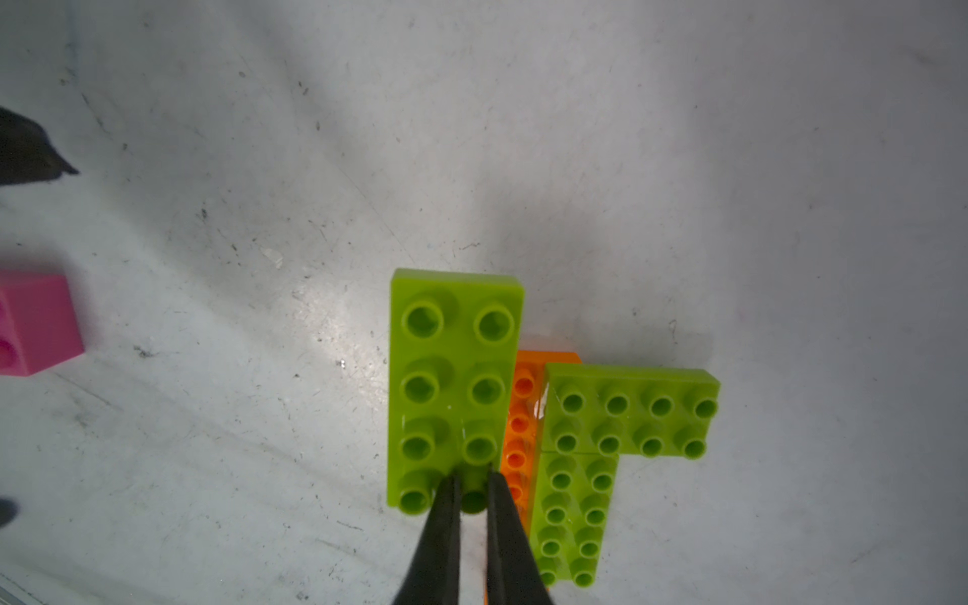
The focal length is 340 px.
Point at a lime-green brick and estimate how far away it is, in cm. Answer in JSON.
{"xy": [452, 361], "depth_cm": 8.7}
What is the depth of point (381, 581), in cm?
17.6
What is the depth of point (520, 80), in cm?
11.6
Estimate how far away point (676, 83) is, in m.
0.117
